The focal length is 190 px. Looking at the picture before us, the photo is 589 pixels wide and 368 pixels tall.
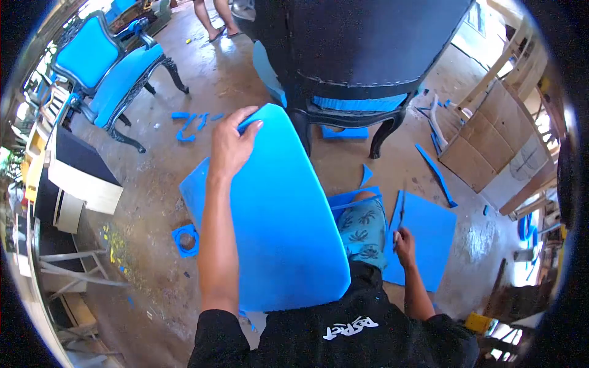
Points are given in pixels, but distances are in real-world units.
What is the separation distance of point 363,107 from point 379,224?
0.38 metres

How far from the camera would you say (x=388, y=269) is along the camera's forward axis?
661 mm

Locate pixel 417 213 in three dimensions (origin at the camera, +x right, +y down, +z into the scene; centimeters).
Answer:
(60.0, 15.1, 70.1)

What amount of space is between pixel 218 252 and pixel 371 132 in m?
0.86

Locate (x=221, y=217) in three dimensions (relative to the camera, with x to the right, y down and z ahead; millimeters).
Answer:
(-109, 63, 305)

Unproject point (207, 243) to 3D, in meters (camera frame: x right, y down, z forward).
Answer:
(-0.137, 0.110, 0.297)

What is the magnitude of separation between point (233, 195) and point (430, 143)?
1.07 metres

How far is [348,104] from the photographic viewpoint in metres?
0.43

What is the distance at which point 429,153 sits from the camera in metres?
0.82

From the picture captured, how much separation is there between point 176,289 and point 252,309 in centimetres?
46.3

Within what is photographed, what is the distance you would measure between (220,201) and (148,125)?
1.32 meters

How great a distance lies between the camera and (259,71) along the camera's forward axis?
443 millimetres

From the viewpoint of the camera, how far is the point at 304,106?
0.48 meters

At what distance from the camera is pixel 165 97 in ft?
3.71

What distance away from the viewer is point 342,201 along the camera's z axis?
2.529 ft

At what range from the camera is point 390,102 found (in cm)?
41.4

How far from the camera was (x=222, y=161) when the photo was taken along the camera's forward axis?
0.943 feet
